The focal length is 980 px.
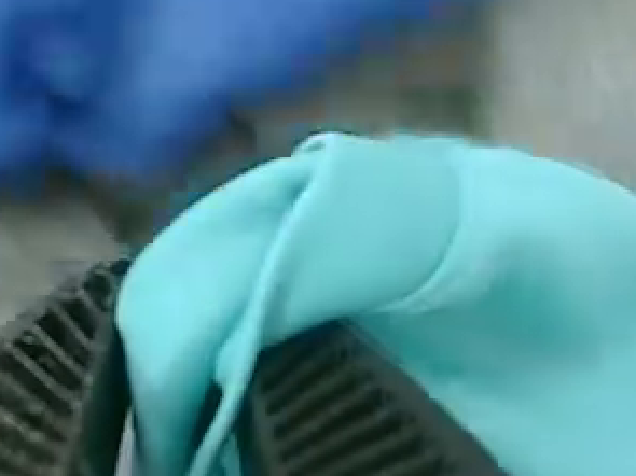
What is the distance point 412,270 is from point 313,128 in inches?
4.53

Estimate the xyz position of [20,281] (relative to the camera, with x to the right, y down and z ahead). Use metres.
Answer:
(-0.065, 0.010, 0.212)

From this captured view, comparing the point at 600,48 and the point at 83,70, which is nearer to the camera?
the point at 83,70

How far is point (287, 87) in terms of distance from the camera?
0.229 meters

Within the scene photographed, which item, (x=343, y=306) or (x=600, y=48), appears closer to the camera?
(x=343, y=306)

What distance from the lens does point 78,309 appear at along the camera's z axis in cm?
11.8

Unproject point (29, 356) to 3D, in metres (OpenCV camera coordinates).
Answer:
(-0.032, 0.013, 0.107)

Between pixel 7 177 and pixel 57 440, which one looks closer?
pixel 57 440

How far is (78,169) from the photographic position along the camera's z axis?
0.218 m

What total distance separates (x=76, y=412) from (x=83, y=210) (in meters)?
0.123

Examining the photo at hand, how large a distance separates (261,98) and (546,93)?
6.9cm

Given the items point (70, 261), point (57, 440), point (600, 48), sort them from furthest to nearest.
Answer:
point (600, 48) > point (70, 261) > point (57, 440)

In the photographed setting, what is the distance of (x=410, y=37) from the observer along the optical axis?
237 mm

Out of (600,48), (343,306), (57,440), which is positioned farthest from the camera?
(600,48)

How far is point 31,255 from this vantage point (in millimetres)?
214

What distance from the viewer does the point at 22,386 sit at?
10.3cm

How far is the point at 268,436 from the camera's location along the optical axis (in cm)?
10.1

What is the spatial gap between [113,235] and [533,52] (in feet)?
0.362

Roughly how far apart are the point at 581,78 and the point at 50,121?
0.416 feet

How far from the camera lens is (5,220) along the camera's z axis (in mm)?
214

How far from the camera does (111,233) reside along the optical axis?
0.711ft

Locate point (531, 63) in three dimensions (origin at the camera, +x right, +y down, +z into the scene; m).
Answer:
(0.052, -0.042, 0.239)
